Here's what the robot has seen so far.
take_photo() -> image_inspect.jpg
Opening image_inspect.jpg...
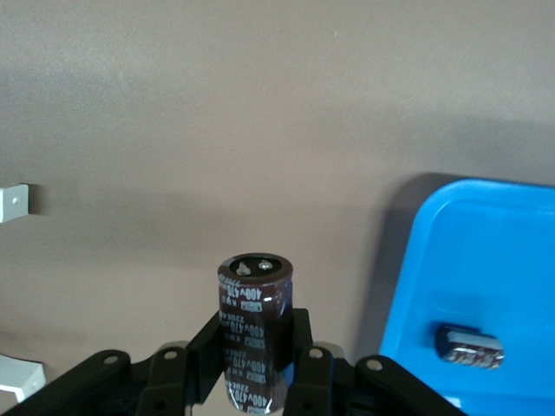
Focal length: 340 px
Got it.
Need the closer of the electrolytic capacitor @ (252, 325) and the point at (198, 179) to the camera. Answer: the electrolytic capacitor @ (252, 325)
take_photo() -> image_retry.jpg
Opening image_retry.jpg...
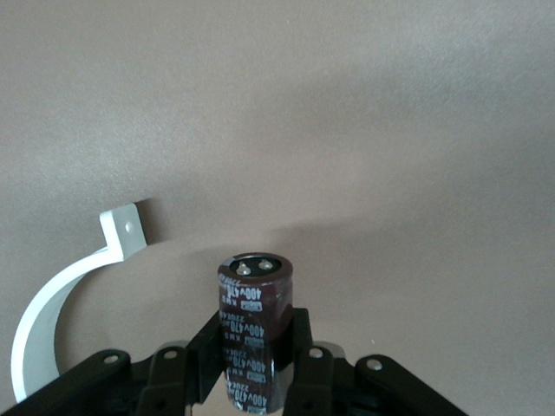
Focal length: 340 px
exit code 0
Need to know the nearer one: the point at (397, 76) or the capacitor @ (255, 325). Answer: the capacitor @ (255, 325)
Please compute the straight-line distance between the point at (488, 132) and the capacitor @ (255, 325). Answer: around 15.2 cm
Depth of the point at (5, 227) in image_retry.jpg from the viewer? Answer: around 18.5 cm
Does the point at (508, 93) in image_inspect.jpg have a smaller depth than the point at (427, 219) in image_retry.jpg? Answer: no
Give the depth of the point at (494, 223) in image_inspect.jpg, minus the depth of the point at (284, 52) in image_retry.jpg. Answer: 11.1 cm
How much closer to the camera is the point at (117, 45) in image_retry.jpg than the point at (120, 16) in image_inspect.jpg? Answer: 6.0 cm
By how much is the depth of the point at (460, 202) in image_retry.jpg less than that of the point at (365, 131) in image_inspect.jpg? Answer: 7.1 cm
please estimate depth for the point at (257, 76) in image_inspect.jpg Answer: around 23.8 cm
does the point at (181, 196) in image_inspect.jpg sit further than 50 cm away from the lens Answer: no
